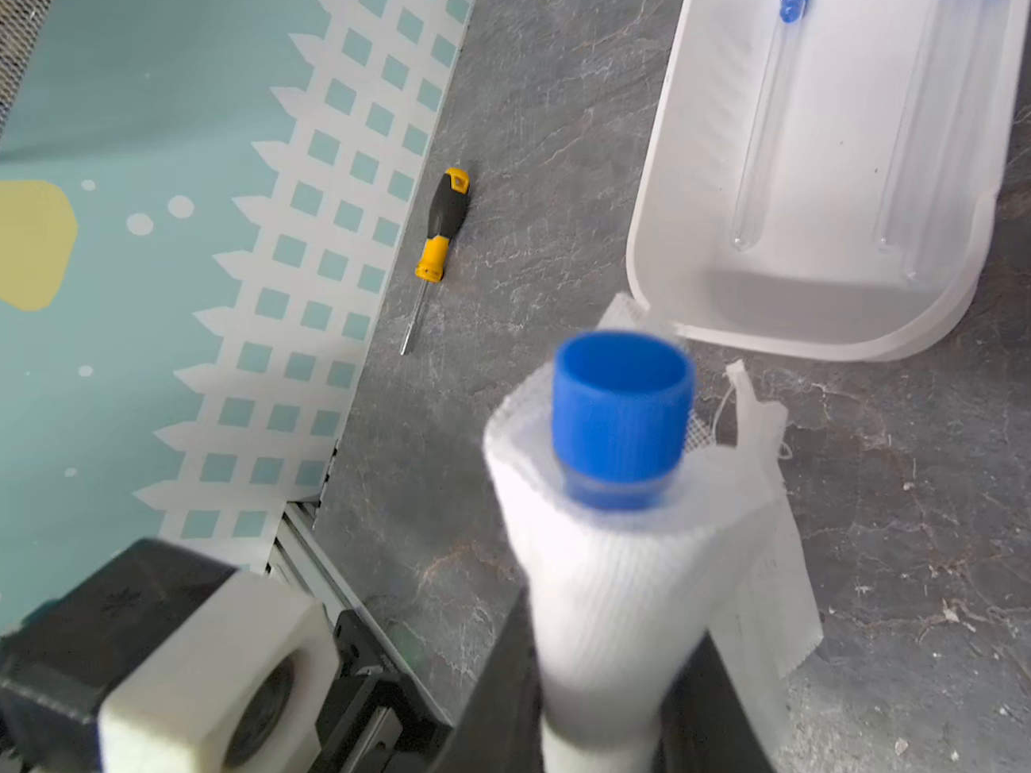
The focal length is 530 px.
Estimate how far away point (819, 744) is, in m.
0.240
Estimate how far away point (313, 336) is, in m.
0.650
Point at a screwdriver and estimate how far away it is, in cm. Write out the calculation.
Position in the image: (452, 196)
Endpoints: (400, 353), (461, 169)
Size in pixels = √((461 − 400)² + (353 − 169)²) = 194 px
Actual size ≈ 18.7 cm
Distance from the camera = focal length × actual size / size in pixels = 530 × 18.7 / 194 = 51.1 cm
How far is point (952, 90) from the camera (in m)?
0.265
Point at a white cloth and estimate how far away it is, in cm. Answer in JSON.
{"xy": [679, 570], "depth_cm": 7.1}
